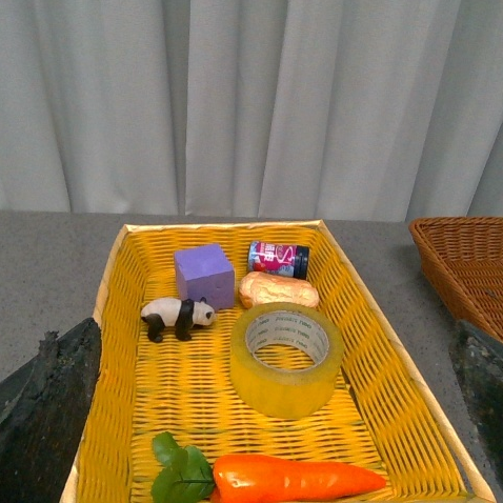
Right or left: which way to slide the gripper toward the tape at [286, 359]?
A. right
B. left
A. right
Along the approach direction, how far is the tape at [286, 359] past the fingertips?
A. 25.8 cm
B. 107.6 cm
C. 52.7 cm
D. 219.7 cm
A. 25.8 cm
